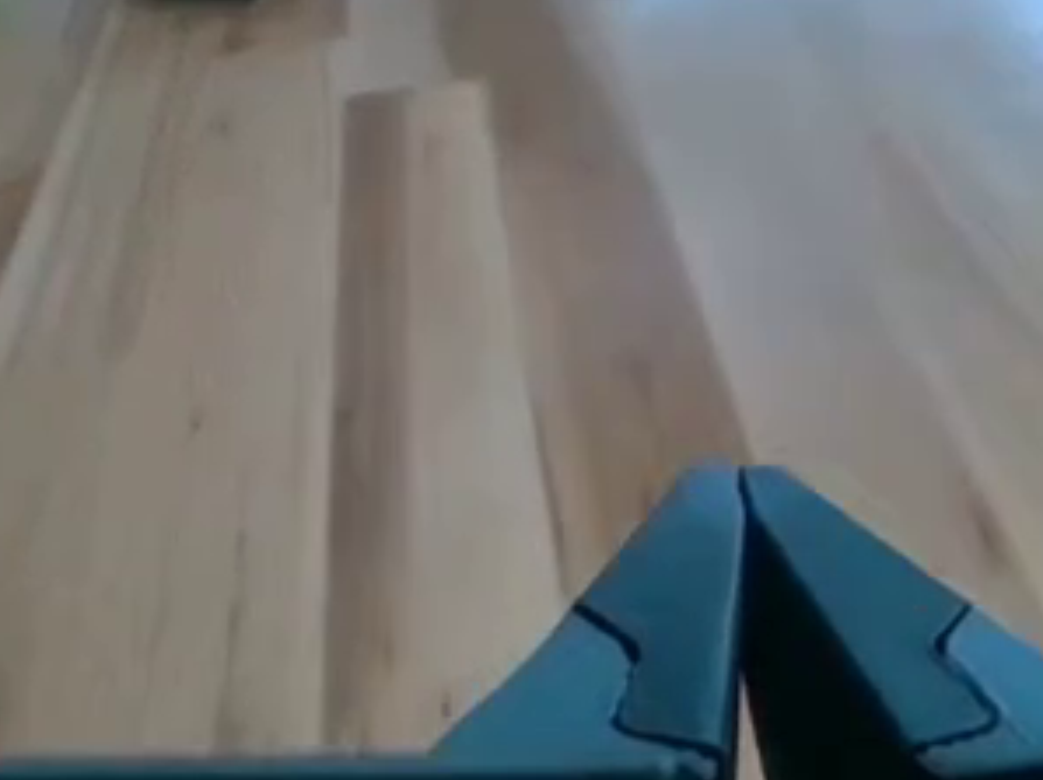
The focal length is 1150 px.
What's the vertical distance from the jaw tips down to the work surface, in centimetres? To bring its tips level with the work surface, the hand must descend 9.5 centimeters.
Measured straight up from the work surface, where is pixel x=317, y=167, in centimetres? Relative to the work surface, the height of pixel x=317, y=167 is 0.0 centimeters.
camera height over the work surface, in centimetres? The lens's height over the work surface is 18.0 centimeters.
